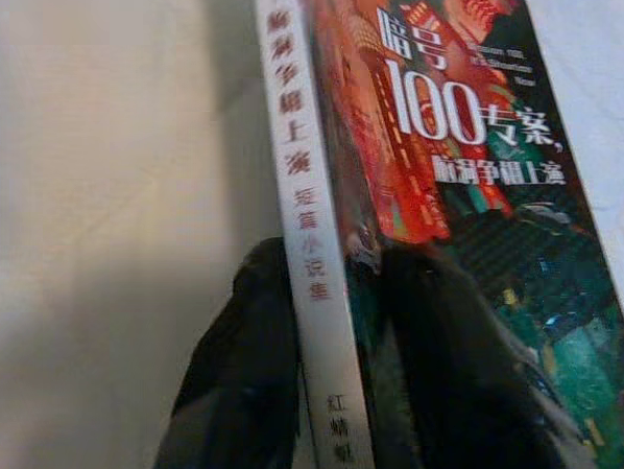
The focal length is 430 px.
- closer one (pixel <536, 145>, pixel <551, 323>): Pixel <551, 323>
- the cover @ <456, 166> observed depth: 0.131 metres
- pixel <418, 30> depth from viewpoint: 0.142 metres
